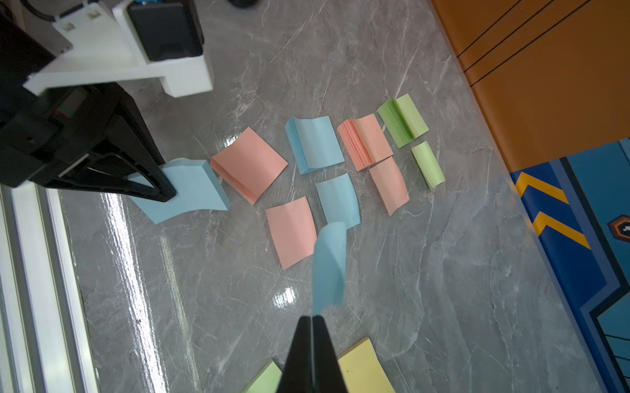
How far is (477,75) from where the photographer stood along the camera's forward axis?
0.53m

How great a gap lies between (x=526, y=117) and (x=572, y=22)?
0.15 metres

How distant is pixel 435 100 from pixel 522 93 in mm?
167

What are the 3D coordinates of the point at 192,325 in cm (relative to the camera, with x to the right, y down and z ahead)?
(-14.6, 14.2, 28.0)

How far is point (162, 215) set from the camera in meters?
0.23

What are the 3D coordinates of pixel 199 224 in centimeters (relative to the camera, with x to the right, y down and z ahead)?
(-15.0, 3.3, 30.4)

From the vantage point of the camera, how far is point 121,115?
0.17 metres

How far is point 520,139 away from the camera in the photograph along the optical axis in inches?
19.44

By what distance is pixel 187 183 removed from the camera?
0.21 meters

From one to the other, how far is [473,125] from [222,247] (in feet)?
1.73

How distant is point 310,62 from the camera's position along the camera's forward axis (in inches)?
16.03

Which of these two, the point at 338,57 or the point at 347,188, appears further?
the point at 338,57

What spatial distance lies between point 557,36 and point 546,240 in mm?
360

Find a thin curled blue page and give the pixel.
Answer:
[330,265]

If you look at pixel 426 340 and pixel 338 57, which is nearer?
pixel 426 340

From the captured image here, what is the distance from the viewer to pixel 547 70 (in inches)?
16.84

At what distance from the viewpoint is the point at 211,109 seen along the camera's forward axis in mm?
339

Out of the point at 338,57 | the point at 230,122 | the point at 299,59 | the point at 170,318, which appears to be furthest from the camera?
the point at 338,57
